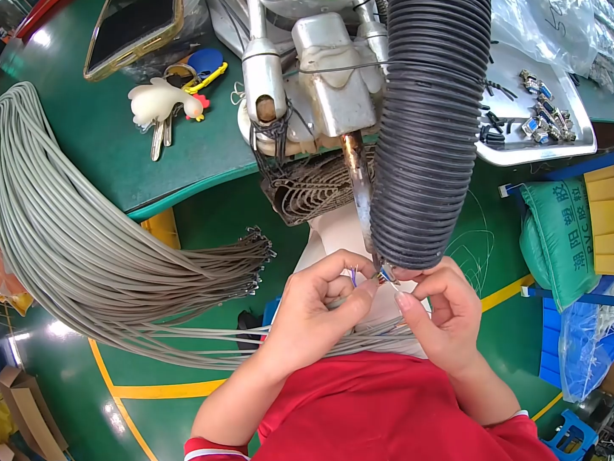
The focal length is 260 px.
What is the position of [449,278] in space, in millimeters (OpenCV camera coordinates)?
(108, 36, 175)

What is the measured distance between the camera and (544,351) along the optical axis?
827mm

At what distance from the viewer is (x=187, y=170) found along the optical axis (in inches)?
6.78

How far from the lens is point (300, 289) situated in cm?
19.3

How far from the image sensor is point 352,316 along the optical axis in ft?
0.583

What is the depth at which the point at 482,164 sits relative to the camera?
93.6 centimetres

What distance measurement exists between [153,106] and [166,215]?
79.2cm

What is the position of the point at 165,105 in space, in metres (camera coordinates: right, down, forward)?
(-0.103, -0.091, 0.154)

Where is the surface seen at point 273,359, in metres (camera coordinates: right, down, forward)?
(-0.028, 0.102, 0.190)

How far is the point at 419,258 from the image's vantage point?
13.2 centimetres

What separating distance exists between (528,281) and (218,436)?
49.90 inches

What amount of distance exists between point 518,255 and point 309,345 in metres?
1.177

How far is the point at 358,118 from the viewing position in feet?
0.416

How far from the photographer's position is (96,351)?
85.1cm

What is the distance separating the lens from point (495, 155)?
159 mm

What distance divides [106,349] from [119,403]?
284 millimetres
